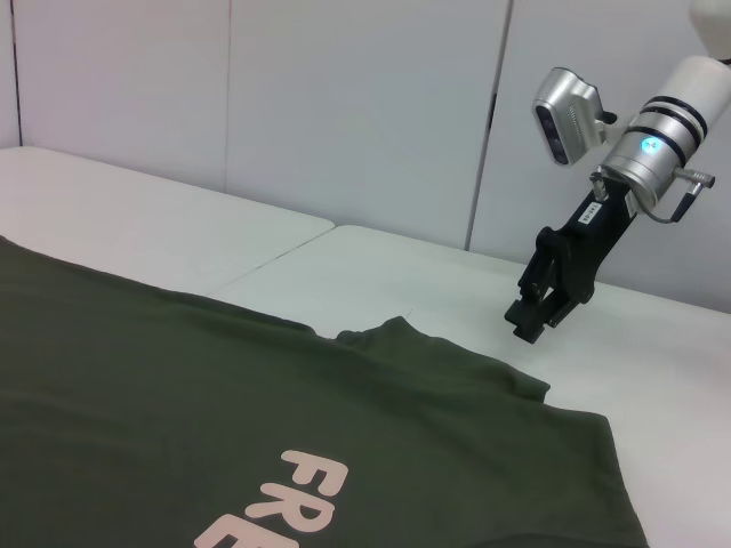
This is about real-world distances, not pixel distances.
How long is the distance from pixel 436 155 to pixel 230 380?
0.478 metres

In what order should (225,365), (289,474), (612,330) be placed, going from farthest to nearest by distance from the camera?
1. (612,330)
2. (225,365)
3. (289,474)

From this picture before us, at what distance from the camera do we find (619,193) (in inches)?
22.84

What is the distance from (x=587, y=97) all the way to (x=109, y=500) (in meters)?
0.480

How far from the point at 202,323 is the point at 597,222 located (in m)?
0.353

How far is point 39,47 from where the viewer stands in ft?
3.557

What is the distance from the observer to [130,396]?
511 mm

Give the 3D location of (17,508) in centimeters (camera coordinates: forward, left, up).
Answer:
(39.5, 19.1, -12.9)

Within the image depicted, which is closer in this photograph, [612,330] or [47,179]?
[612,330]

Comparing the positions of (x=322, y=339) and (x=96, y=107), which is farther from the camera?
(x=96, y=107)

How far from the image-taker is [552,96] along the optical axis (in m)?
0.588

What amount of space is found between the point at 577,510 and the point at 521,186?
509 millimetres

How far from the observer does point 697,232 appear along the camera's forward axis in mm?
818

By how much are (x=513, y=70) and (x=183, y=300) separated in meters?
0.476

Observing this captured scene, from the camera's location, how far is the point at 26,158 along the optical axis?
1.082 m

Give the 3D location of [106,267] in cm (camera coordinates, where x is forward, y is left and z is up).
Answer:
(73.6, 26.4, 1.2)

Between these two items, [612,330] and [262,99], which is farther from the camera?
[262,99]

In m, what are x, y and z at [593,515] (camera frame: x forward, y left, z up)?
(0.443, -0.149, -0.149)

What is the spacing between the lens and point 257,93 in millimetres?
977

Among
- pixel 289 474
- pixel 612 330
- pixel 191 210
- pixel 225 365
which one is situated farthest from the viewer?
pixel 191 210

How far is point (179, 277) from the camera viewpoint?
734mm

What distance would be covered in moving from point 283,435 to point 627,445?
0.853ft

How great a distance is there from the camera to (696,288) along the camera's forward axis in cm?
84.0
